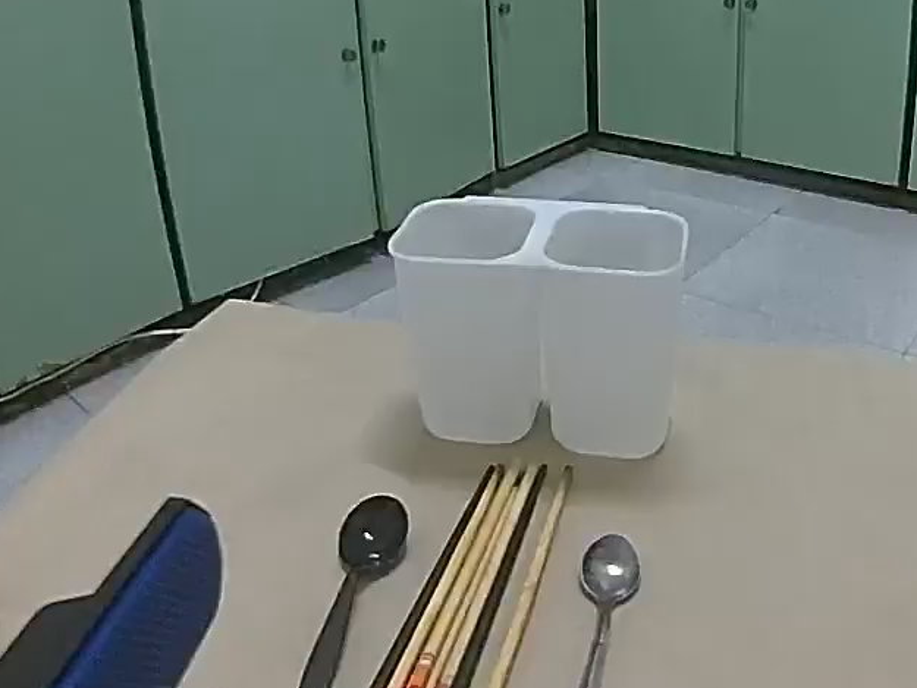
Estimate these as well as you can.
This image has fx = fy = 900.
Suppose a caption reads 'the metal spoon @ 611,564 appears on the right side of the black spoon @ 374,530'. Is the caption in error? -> no
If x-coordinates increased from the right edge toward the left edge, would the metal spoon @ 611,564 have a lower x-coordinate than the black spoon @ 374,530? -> yes
